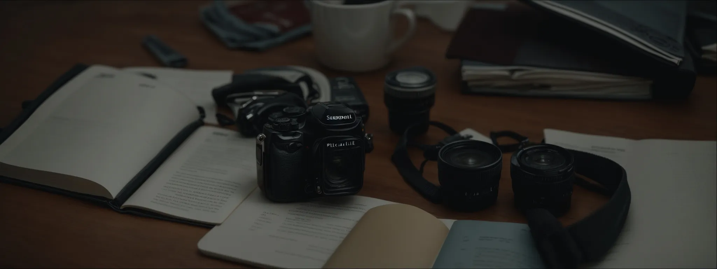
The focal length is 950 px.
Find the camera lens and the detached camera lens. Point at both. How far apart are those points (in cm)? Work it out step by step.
Camera lens: pixel (543, 178), depth ~ 98.4 cm
Detached camera lens: pixel (470, 174), depth ~ 99.6 cm
Gap in the image plane ~ 7.4 cm
Depth gap = 99.6 - 98.4 = 1.2 cm
Straight-line distance = sqrt(gap in the image plane**2 + depth gap**2) = sqrt(7.4**2 + 1.2**2) = 7.5 cm
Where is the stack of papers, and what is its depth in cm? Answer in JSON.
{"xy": [550, 82], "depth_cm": 128.7}
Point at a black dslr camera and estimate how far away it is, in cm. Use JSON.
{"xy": [311, 152], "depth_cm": 103.2}
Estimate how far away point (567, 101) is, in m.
1.284
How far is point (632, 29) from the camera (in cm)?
124.4
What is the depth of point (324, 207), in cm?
104.4
